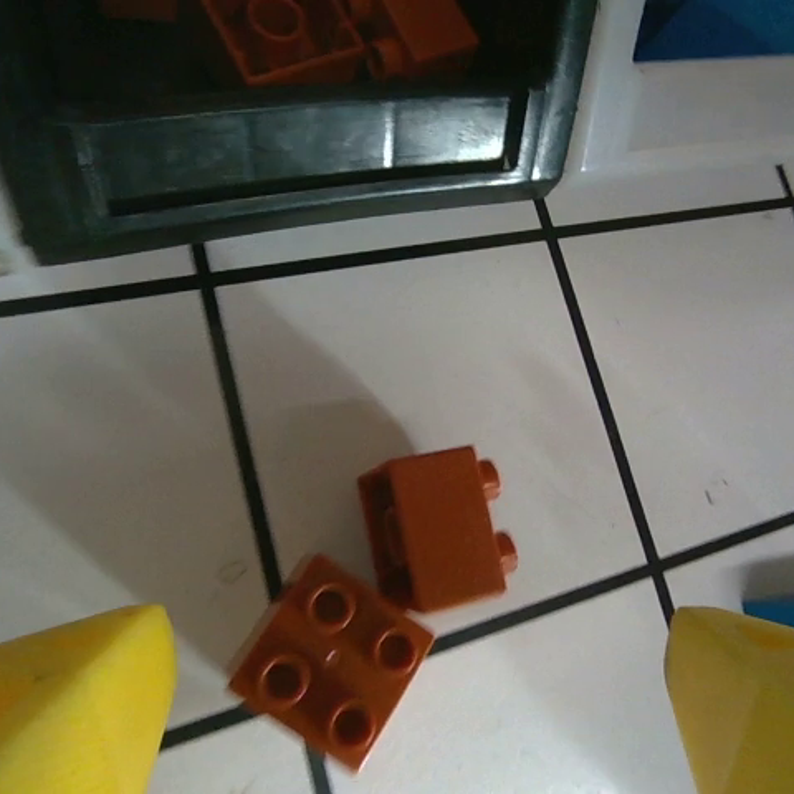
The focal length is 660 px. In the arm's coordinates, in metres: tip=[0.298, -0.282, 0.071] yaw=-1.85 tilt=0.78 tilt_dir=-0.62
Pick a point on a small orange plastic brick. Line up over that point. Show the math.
Small orange plastic brick: at (330, 662)
Spot straight below the gripper: (353, 621)
Error right in the picture: about -0.004 m
Error up in the picture: about -0.007 m
Picture right, in the arm's axes = (cos(yaw), sin(yaw)) = (cos(-1.85), sin(-1.85)) = (-0.276, -0.961)
Picture up, in the arm's axes = (-sin(yaw), cos(yaw)) = (0.961, -0.276)
Move = error right * picture right + error up * picture up = -0.004 * (-0.276, -0.961) + (-0.007) * (0.961, -0.276) = (-0.006, 0.006) m
Goal = tip + move = (0.298, -0.282) + (-0.006, 0.006) = (0.292, -0.276) m
Distance to move = sqrt((-0.006)^2 + 0.006^2) = 0.008 m
Lined up before the move (within 0.02 m)? 0.008 < 0.02, so yes
